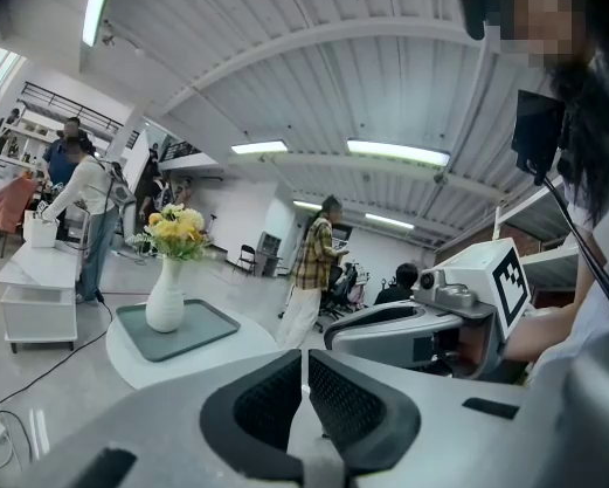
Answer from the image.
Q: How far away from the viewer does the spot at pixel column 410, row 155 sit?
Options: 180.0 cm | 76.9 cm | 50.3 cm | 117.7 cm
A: 180.0 cm
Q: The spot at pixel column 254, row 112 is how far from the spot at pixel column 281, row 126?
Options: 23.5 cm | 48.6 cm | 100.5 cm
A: 48.6 cm
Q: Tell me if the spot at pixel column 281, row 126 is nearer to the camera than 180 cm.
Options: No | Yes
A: No
